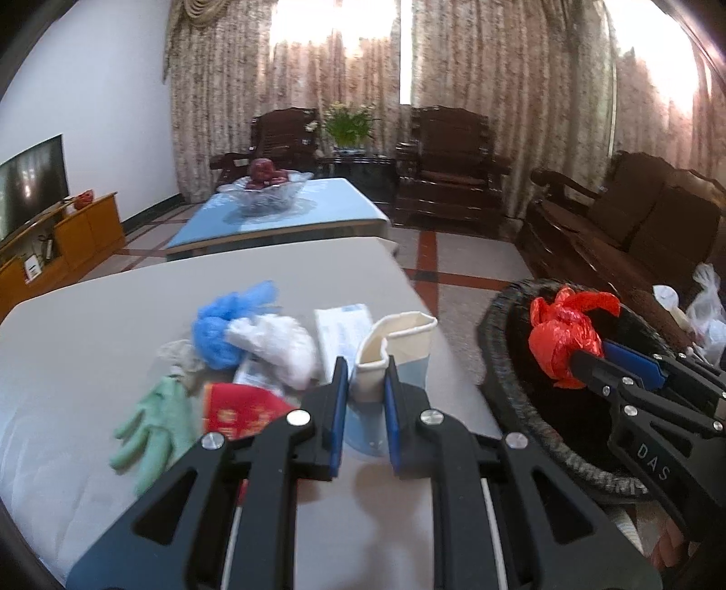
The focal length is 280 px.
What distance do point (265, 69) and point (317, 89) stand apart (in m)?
0.723

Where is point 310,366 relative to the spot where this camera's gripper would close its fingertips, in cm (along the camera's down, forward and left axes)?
(2.6, 11.3, 5.0)

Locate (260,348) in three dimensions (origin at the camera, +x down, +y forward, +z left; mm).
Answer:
(45, 237, 94)

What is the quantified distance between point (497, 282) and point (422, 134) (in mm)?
1627

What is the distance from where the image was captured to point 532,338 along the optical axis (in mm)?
164

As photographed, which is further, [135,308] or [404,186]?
[404,186]

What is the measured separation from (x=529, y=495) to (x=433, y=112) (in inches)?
108.99

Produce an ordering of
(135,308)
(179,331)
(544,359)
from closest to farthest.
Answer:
1. (544,359)
2. (179,331)
3. (135,308)

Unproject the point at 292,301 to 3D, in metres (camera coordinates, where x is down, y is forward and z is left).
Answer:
(0.003, 0.371, 0.098)

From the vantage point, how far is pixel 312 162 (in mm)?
2328

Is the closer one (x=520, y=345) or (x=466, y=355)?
(x=520, y=345)

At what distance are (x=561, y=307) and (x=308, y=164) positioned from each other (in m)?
2.543

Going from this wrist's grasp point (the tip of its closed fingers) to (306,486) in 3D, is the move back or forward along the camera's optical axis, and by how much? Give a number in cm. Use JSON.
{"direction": "forward", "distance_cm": 4.2}

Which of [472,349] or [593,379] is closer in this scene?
[593,379]

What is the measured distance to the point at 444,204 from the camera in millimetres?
1909

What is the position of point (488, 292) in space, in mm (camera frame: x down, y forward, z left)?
(-29, 1322, -628)

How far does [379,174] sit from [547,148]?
1783mm

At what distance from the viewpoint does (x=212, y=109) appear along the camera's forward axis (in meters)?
2.449

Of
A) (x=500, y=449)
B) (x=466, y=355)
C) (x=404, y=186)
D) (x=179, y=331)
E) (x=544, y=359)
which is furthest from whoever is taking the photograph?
(x=404, y=186)

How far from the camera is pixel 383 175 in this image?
6.985 ft

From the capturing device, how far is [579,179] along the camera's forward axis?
1.969m

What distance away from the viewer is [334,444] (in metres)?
0.070

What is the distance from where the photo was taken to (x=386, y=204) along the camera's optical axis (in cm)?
216.7

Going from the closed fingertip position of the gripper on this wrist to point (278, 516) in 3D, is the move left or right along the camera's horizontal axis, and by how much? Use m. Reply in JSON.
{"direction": "left", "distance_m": 0.017}

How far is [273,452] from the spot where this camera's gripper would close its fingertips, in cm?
7.5

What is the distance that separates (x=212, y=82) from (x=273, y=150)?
74.58 inches

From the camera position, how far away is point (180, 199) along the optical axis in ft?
10.419
